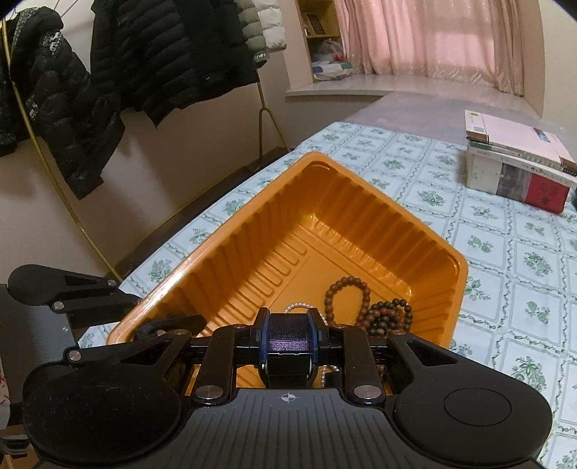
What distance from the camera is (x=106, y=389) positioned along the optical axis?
48mm

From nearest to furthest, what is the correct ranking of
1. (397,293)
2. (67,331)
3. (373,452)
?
(373,452) < (67,331) < (397,293)

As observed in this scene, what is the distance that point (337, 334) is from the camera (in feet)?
0.30

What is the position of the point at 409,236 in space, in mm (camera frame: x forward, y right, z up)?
(253, 123, 13)

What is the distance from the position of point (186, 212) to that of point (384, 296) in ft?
4.37

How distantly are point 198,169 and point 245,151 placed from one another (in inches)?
13.13

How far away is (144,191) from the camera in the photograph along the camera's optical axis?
117.2 cm

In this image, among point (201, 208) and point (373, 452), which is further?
point (201, 208)

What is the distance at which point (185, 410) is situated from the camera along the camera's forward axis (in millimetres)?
50

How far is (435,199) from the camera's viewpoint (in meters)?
0.39

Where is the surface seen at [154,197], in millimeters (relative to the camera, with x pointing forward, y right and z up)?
(1227, -673, 258)

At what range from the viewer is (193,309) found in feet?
0.63

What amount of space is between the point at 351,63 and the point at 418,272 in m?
2.03

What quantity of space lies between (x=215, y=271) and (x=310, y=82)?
177.2 cm

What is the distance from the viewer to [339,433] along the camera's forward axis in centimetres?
4.4

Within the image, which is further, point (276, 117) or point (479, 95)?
point (276, 117)

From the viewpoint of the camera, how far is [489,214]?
33.4 centimetres

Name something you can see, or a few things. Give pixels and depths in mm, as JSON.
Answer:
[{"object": "orange plastic tray", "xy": [252, 224], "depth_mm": 214}, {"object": "smartwatch", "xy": [289, 337], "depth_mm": 94}]
